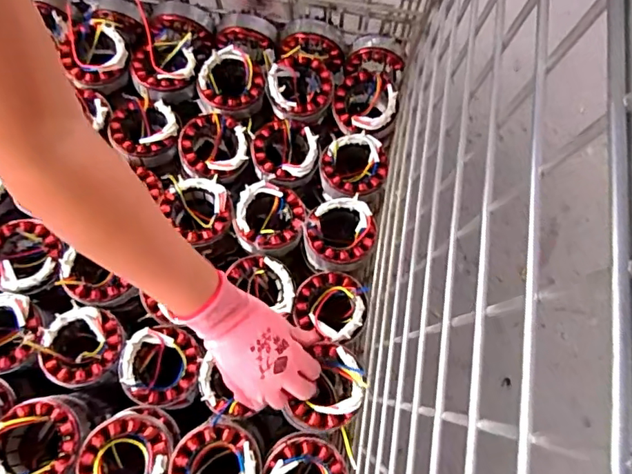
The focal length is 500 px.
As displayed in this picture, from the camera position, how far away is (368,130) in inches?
24.93

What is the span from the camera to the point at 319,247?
1.940 ft

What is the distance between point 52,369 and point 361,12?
561 mm

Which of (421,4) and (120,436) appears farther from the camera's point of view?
(421,4)

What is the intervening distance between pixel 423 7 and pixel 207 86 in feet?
0.952

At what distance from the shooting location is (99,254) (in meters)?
0.369

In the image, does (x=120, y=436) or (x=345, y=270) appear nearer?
(x=120, y=436)

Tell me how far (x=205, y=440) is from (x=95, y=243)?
0.247 m

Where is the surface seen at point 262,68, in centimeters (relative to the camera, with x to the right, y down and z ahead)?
(-7.1, -22.5, 67.5)

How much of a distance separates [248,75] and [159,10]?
155 mm

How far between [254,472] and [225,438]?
43mm

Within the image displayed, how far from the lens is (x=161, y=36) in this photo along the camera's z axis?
0.680 meters

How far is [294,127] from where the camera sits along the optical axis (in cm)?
65.2

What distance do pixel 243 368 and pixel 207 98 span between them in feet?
1.164

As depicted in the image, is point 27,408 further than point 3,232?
No

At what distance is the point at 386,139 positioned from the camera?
0.647 metres

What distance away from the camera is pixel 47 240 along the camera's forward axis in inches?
23.57

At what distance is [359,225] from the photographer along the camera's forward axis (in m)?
0.604

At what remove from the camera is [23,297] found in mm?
578

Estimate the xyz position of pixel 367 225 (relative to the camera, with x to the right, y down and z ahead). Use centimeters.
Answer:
(6.2, -1.4, 59.8)

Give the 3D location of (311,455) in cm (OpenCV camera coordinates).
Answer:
(-0.4, 21.7, 50.7)

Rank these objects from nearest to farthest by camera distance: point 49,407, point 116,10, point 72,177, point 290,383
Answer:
point 72,177 → point 290,383 → point 49,407 → point 116,10

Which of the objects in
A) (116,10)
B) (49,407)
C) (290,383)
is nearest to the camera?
(290,383)
